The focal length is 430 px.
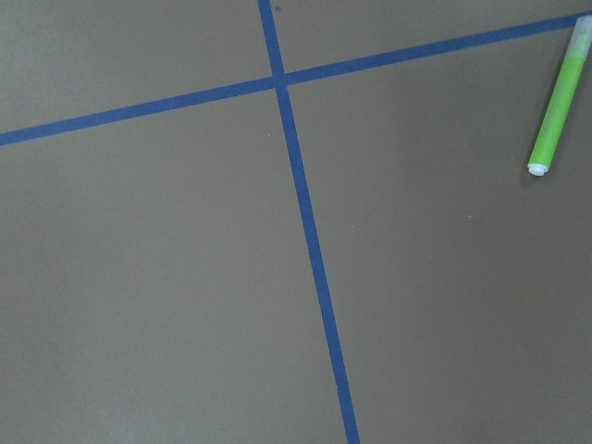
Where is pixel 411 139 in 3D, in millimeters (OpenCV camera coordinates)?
(95, -70, 356)

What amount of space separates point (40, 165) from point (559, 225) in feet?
1.43

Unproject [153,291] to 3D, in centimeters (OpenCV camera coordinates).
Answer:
(-12.0, 5.7, 35.9)

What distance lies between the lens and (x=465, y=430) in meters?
0.35

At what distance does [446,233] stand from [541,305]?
0.10 m

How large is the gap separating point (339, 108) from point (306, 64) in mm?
46

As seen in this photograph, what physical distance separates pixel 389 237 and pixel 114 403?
10.61 inches

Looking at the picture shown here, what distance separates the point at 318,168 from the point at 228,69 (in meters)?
0.11

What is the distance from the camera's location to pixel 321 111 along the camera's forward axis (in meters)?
0.36

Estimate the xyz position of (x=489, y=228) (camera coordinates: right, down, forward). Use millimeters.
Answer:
(160, 4, 355)

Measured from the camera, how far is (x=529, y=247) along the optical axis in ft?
1.16

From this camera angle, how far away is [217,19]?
36.0cm

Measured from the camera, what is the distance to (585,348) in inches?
13.90

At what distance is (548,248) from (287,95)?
250 millimetres

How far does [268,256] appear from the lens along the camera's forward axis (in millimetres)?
358

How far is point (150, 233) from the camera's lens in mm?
359

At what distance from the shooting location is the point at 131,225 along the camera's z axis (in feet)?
1.18

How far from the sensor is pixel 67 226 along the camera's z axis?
1.183 feet
